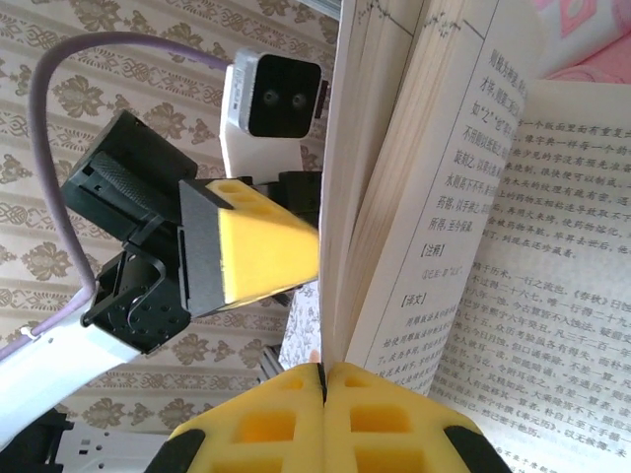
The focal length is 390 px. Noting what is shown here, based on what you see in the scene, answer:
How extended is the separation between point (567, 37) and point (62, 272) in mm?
750

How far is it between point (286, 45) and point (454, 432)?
2.628ft

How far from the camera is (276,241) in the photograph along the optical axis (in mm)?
132

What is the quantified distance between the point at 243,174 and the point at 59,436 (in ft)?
1.197

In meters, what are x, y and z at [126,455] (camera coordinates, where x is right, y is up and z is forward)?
(-0.208, -0.238, 0.412)

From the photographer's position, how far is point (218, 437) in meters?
0.060

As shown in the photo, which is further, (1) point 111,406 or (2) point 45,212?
(1) point 111,406

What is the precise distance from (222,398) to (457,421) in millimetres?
853

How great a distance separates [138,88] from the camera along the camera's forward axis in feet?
2.160

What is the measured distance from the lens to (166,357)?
758 mm

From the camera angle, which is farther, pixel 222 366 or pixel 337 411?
pixel 222 366

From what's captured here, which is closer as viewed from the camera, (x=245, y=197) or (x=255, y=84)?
(x=245, y=197)

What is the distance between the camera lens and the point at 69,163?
2.083 ft

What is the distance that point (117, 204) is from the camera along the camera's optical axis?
0.232m

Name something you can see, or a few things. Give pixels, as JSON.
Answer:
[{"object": "book", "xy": [513, 246]}]

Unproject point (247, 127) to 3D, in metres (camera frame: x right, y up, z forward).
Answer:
(-0.035, 0.055, 0.193)

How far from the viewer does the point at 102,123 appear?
645 mm

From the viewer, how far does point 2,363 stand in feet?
0.948
